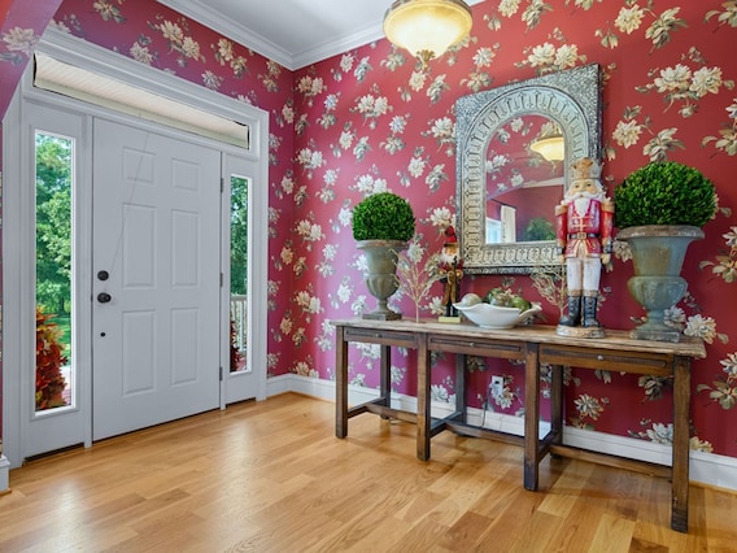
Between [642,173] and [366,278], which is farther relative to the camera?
[366,278]

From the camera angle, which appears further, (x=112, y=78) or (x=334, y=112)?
(x=334, y=112)

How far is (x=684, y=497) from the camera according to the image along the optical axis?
71.4 inches

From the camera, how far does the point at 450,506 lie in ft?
6.62

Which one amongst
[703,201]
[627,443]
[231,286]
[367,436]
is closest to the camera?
[703,201]

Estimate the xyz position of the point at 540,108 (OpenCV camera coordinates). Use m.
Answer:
(1.01, -0.98, 2.64)

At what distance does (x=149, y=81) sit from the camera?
3002 mm

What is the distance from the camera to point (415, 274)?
10.3 feet

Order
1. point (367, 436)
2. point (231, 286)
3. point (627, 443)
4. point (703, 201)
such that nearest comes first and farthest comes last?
point (703, 201) → point (627, 443) → point (367, 436) → point (231, 286)

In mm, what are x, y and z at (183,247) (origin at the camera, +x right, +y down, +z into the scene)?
(-1290, -204, 3252)

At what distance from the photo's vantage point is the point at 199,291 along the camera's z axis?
337 centimetres

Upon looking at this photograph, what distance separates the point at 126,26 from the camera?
288 centimetres

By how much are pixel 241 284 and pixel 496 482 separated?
2.39 m

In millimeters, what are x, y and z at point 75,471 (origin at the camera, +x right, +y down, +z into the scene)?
(-1505, 1007, 2418)

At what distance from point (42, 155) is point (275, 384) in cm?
229

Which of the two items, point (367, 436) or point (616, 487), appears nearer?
point (616, 487)

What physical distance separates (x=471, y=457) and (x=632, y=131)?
199 cm

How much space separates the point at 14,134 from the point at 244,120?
1.56 m

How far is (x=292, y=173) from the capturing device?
4016 millimetres

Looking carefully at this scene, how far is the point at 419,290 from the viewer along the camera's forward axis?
3131 mm

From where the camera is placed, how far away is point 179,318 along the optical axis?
3253 millimetres

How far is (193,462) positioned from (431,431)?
1.31m

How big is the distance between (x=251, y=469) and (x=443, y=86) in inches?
104
